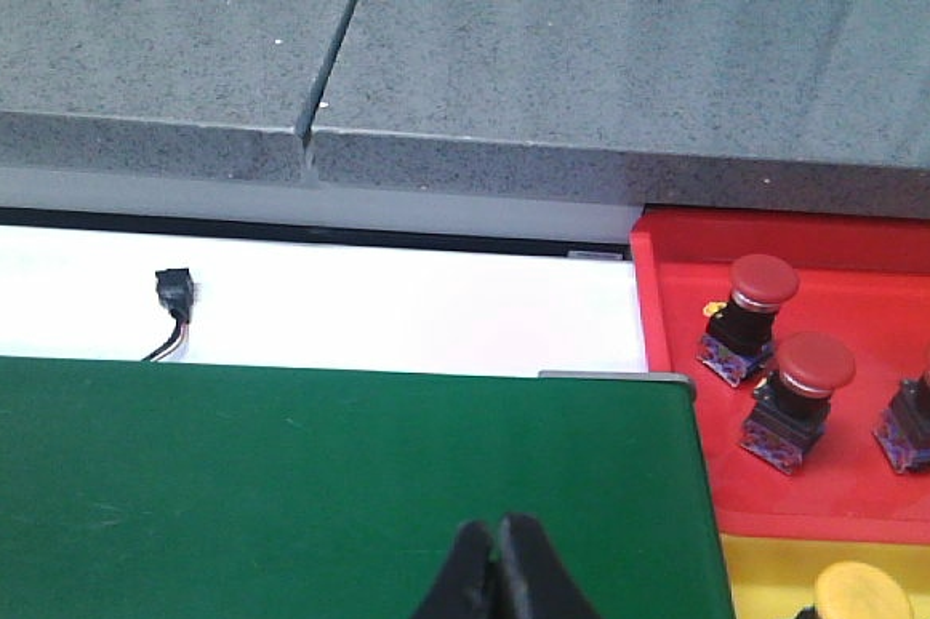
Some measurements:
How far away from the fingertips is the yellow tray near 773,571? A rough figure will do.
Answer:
The gap is 311 mm.
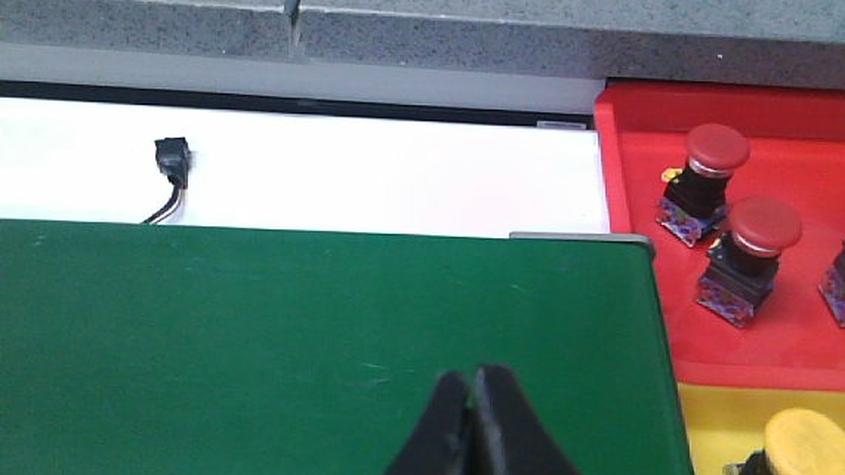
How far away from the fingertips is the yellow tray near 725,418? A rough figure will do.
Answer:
The gap is 311 mm.
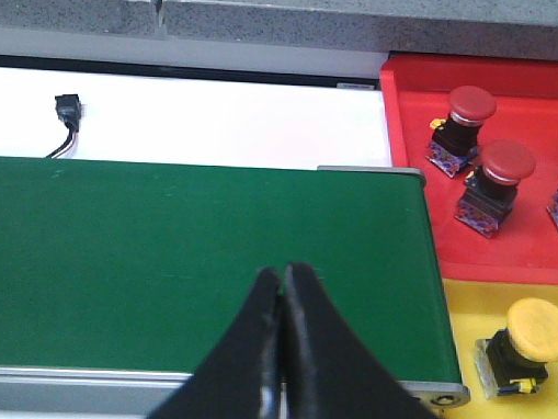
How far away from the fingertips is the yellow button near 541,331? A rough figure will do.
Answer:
The gap is 244 mm.
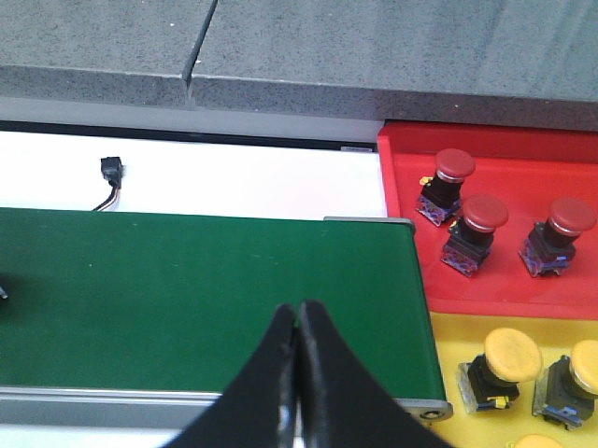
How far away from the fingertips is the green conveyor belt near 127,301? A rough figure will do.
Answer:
The gap is 251 mm.
